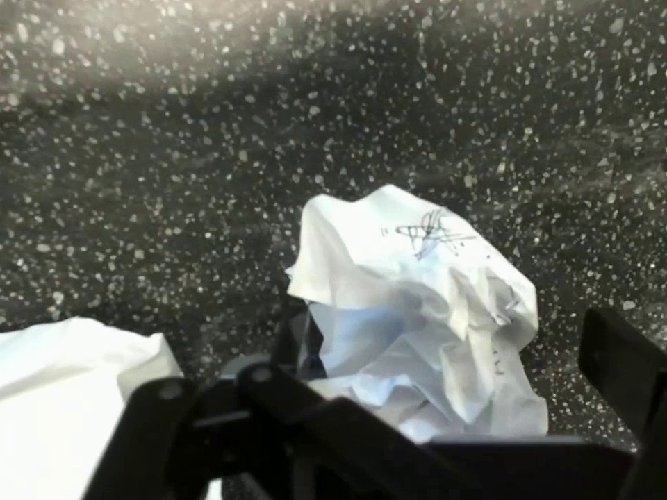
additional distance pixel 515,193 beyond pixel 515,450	9.1 cm
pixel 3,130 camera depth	16.2 cm
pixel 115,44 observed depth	15.5 cm
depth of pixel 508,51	16.1 cm
